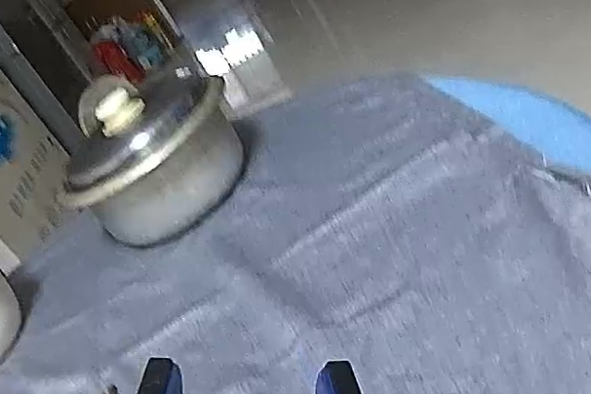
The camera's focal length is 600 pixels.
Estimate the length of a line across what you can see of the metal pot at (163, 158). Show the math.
True span ≈ 19.7 cm
Edges: (121, 242), (197, 72)
Span in pixels = √((197 - 121)² + (242 - 72)²) = 186 px
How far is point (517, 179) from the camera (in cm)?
39.3
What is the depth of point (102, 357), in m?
0.521
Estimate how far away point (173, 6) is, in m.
4.911
